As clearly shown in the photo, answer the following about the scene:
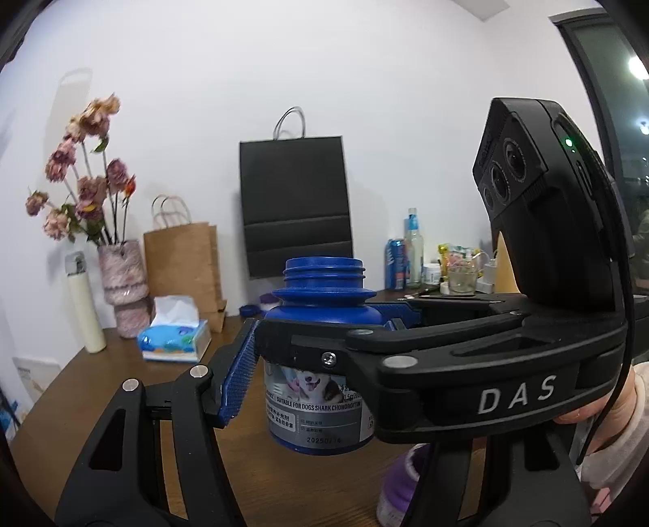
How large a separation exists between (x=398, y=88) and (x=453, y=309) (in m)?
0.901

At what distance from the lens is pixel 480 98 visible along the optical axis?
873mm

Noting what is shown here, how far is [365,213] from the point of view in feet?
2.458

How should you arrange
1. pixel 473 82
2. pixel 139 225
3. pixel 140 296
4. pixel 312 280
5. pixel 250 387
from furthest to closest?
1. pixel 473 82
2. pixel 139 225
3. pixel 140 296
4. pixel 250 387
5. pixel 312 280

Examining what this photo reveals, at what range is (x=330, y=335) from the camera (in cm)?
8.4

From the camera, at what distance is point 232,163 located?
601mm

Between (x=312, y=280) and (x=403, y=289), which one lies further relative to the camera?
(x=403, y=289)

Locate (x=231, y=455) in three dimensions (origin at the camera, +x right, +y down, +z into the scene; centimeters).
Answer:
(-10.3, 22.4, 20.4)

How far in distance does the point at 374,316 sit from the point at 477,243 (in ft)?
3.523

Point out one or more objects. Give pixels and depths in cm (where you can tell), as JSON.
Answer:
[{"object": "blue plastic bottle", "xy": [320, 307], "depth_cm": 10.9}, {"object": "brown bag", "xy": [182, 267], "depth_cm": 53.3}, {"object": "tissue box", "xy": [175, 340], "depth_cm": 39.0}, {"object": "cream flask", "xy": [87, 304]}, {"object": "black bag", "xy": [295, 206], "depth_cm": 55.9}]

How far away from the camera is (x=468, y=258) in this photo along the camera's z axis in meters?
0.735

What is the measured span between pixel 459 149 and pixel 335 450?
1.083 m

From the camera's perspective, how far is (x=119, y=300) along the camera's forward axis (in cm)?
44.4

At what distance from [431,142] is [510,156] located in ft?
2.893

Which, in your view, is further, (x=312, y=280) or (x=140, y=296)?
(x=140, y=296)

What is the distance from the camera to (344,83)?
26.02 inches

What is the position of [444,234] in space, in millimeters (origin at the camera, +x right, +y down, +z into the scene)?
(465, -92, 871)

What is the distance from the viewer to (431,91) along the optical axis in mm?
770
